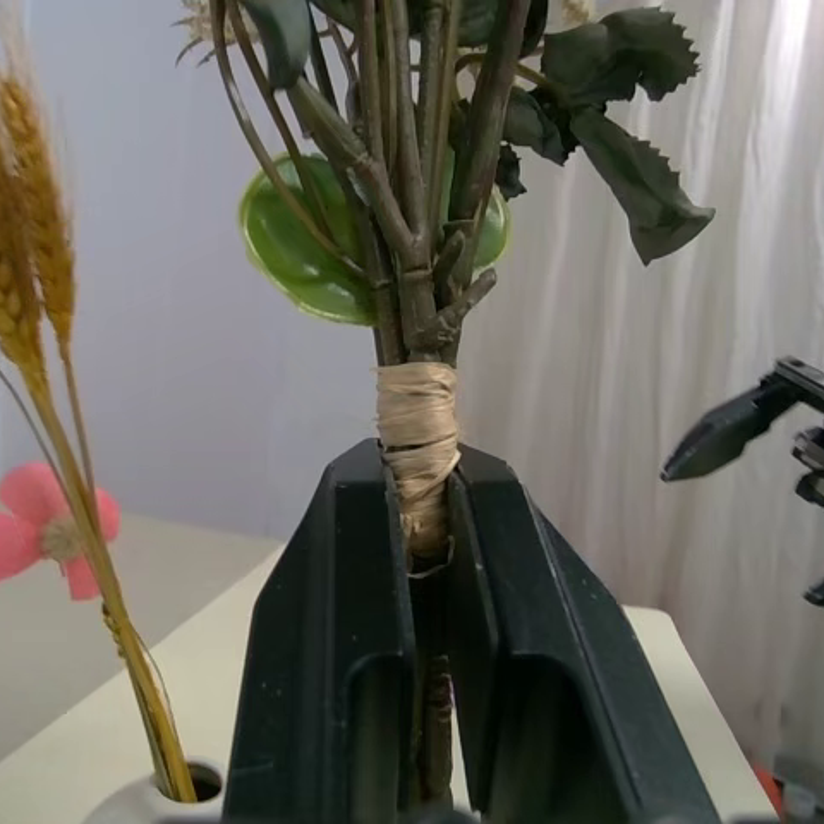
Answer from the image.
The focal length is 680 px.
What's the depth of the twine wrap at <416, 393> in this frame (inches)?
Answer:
3.4
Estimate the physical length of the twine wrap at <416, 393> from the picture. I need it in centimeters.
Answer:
2.5
